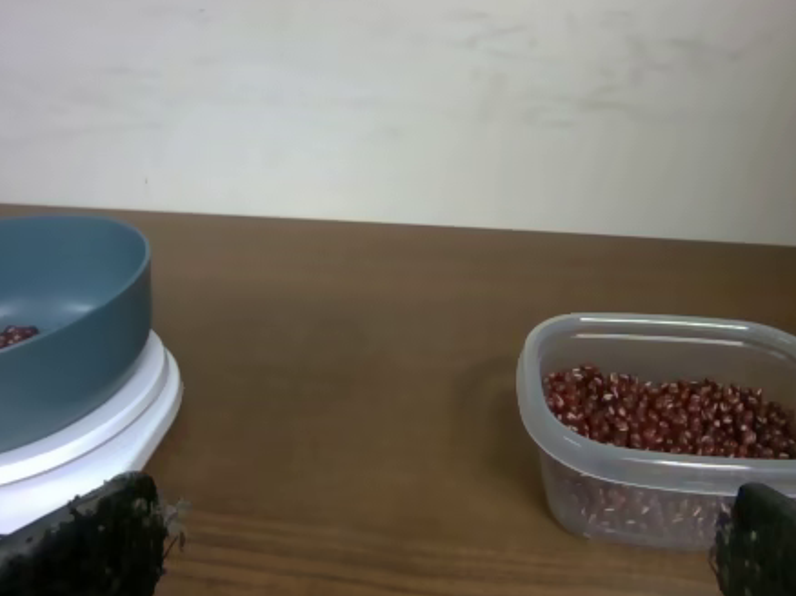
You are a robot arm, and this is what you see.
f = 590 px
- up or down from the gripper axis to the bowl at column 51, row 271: Down.
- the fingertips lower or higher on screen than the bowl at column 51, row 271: Lower.
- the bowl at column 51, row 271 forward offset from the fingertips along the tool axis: 26.6 cm.
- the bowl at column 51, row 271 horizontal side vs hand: Left.
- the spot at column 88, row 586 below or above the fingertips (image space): Below.
